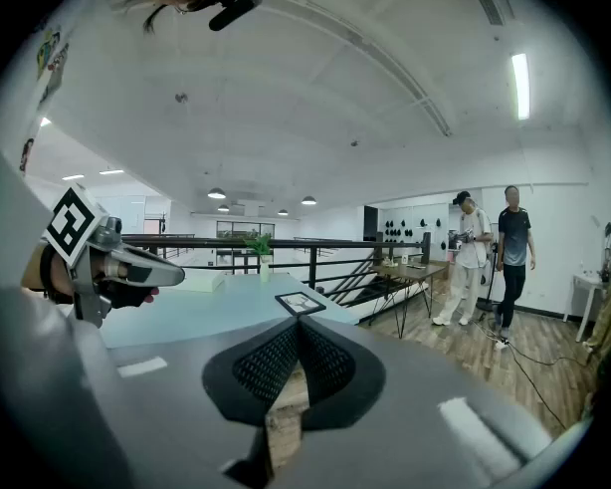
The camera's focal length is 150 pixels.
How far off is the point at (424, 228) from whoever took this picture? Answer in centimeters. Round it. 454 centimeters
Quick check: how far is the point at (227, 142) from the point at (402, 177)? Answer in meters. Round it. 4.66 meters
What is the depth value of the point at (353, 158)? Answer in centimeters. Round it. 426 centimeters
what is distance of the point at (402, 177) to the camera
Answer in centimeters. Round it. 342 centimeters
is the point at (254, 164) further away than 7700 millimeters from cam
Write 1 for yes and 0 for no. 0
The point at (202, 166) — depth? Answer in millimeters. 3862 millimeters
